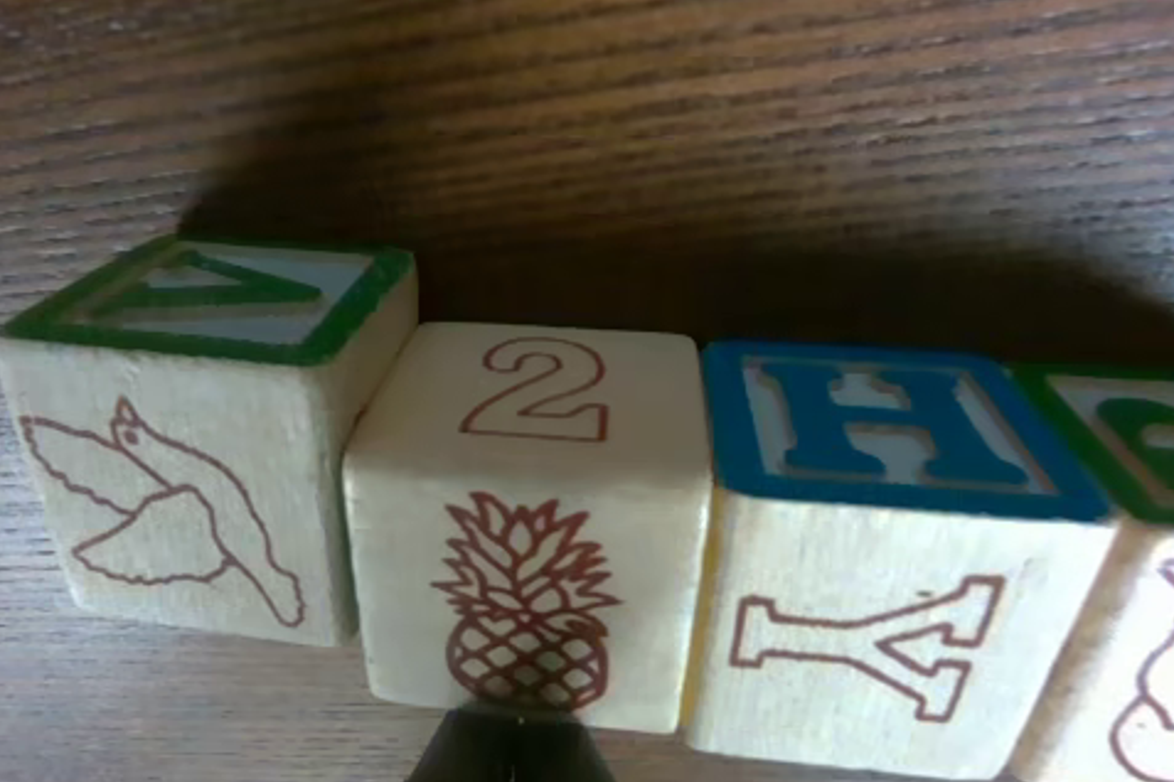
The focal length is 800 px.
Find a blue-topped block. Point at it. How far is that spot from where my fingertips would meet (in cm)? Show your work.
Where the fingertips would meet: pixel (508, 710), depth ~ 9.5 cm
Blue-topped block: pixel (852, 424), depth ~ 7.1 cm
Ahead = object depth - fingertip depth = 7.1 - 9.5 = -2.4 cm
Right of the fingertips ~ 3.1 cm
Down from the fingertips ~ -3.4 cm
Distance = sqrt(ahead**2 + right**2 + down**2) = sqrt((-2.4)**2 + 3.1**2 + (-3.4)**2) = 5.2 cm
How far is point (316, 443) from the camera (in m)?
0.068
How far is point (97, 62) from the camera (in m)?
0.083
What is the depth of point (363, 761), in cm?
13.3
